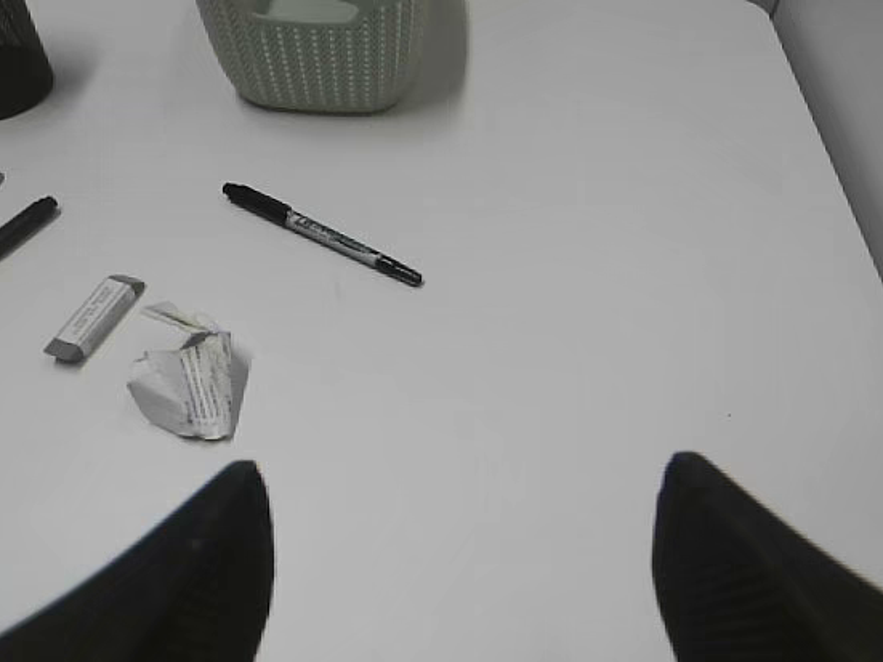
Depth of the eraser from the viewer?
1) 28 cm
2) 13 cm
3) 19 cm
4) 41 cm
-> 4
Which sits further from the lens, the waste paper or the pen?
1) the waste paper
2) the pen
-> 2
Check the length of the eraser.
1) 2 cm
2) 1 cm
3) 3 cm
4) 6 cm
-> 4
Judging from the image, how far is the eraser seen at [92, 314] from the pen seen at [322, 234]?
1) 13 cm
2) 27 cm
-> 1
